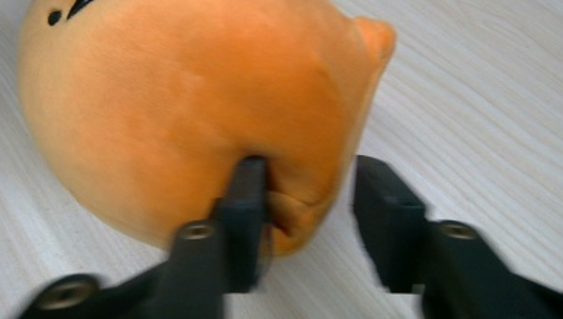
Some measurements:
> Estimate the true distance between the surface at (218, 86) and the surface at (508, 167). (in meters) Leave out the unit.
0.190
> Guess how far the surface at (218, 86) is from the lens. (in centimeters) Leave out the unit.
8.6
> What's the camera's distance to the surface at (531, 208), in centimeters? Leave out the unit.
18.1
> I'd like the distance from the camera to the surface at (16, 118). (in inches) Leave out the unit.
7.7
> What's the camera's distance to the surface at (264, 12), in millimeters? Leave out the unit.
98
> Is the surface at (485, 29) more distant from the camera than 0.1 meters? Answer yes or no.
Yes.
